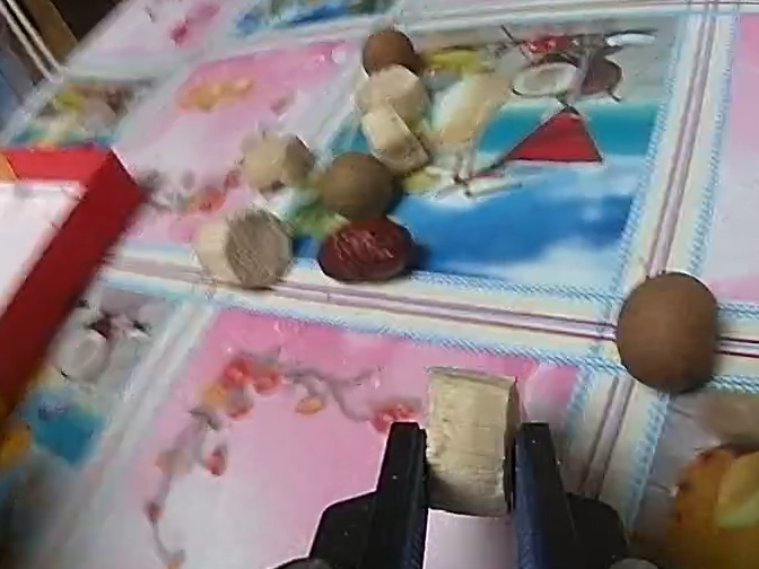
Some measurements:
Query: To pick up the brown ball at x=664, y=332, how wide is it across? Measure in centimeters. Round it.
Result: 2 centimeters
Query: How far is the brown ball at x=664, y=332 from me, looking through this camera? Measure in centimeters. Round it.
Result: 14 centimeters
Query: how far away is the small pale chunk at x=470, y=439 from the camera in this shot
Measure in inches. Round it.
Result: 4 inches
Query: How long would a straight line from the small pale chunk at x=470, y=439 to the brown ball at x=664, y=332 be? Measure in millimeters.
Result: 49 millimeters
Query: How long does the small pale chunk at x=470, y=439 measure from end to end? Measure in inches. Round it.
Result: 1 inch
